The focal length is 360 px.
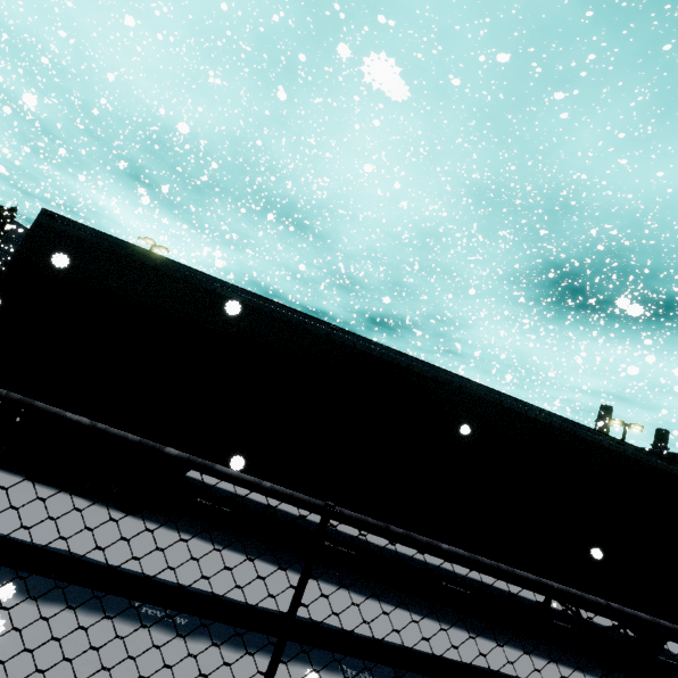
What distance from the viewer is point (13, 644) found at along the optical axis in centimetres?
326

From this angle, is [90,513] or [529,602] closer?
[90,513]

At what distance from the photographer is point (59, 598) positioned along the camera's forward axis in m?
3.95

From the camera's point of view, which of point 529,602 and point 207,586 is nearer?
point 207,586

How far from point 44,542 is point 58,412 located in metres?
3.71

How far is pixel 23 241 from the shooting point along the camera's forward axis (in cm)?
562

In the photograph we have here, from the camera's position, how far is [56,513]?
4.60 m

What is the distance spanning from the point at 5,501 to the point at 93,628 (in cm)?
195

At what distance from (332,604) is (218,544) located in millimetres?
1826

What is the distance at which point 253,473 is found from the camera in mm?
5586

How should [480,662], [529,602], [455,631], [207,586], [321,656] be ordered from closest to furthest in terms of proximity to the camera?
1. [207,586]
2. [321,656]
3. [480,662]
4. [455,631]
5. [529,602]

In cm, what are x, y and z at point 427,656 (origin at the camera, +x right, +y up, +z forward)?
(112, -404, 468)

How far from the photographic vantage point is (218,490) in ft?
25.5

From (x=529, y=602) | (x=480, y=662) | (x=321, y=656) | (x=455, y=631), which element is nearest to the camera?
(x=321, y=656)

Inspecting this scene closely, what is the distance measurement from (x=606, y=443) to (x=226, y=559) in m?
6.54

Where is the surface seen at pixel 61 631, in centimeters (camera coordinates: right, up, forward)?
(-266, -281, 357)

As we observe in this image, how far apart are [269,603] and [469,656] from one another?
2.86 metres

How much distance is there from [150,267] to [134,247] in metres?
0.45

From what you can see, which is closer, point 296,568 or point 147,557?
point 147,557

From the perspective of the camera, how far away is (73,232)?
5736 millimetres

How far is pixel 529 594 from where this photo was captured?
29.2ft

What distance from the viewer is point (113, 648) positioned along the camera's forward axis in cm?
359

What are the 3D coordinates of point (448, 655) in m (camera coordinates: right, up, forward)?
(1.43, -4.12, 4.79)
